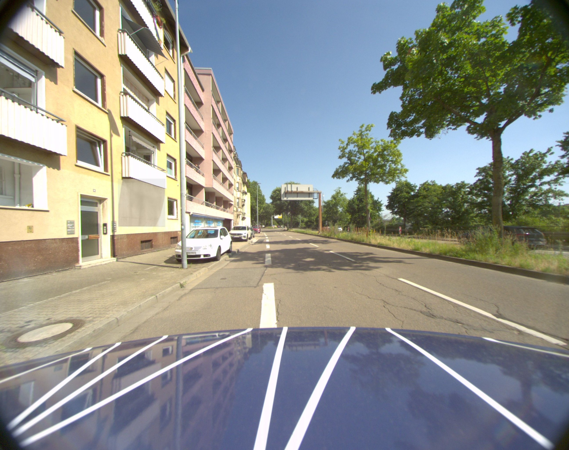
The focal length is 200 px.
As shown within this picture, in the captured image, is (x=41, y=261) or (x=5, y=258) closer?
(x=5, y=258)

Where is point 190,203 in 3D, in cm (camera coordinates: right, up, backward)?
(-776, 191, -1636)

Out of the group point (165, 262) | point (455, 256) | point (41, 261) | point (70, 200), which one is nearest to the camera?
point (41, 261)

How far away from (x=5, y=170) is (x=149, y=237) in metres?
5.59

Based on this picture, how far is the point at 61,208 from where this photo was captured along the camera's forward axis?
658 centimetres

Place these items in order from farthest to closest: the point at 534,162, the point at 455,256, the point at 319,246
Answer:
the point at 534,162 → the point at 319,246 → the point at 455,256

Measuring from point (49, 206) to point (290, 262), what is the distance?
8.42 metres

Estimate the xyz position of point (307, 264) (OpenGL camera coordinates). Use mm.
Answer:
(986, -1639, -8844)

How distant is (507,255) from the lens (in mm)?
6842

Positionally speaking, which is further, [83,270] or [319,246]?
[319,246]

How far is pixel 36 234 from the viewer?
591 centimetres

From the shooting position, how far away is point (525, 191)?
18.6m

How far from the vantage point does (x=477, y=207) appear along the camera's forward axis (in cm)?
2040

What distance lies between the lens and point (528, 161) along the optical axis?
18.7 m

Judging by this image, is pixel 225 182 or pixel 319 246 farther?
pixel 225 182

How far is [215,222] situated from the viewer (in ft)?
79.9

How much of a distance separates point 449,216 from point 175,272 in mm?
32089

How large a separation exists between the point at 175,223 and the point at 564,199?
3324 centimetres

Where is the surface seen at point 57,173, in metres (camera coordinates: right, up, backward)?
(-7.39, 1.75, -6.46)

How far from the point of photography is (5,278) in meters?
5.19

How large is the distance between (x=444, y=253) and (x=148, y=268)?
489 inches

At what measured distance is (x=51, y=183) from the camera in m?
6.29

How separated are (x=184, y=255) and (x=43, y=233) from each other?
13.1 ft
